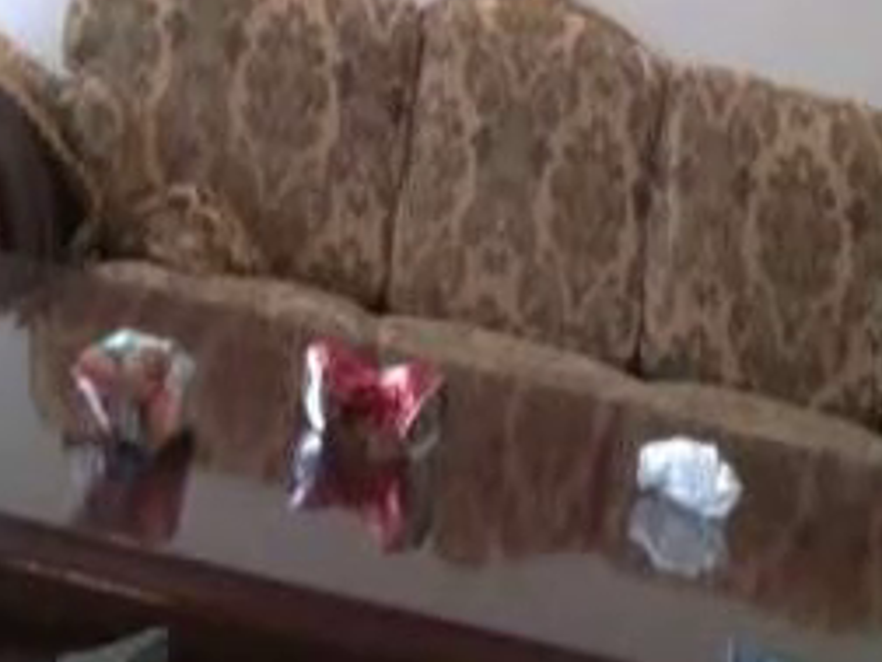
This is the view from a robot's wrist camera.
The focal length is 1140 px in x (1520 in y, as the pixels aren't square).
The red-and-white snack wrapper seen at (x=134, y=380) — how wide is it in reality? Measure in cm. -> 7.3 cm
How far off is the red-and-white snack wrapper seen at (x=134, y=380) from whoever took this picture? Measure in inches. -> 28.1 in
